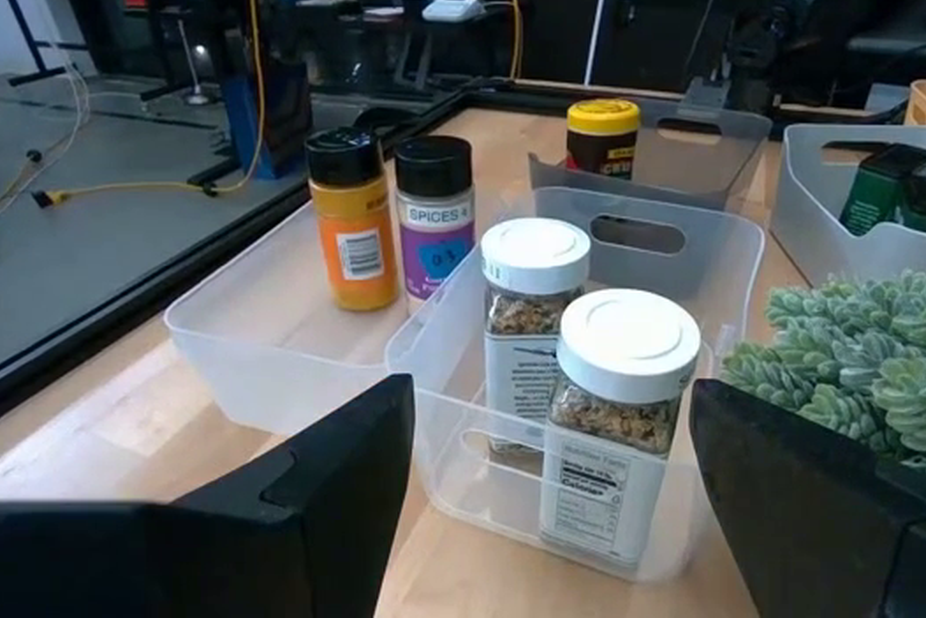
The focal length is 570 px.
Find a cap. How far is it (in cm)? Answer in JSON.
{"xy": [629, 344], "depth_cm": 17.8}
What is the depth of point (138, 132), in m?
3.383
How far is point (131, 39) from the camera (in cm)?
373.9
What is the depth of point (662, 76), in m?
1.089
